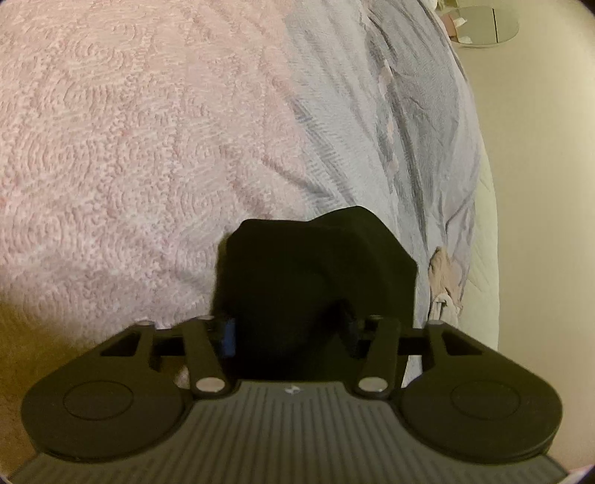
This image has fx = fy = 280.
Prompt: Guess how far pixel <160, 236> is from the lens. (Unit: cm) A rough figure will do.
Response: That's 10 cm.

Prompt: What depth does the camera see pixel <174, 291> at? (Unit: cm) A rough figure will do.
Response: The depth is 11 cm.

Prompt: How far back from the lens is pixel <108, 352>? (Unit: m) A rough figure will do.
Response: The depth is 0.07 m.

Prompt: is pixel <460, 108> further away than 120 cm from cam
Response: no

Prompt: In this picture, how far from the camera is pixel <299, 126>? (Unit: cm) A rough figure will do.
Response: About 20 cm.

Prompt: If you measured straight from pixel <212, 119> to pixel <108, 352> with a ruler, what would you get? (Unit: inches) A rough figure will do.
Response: About 5 in apart.

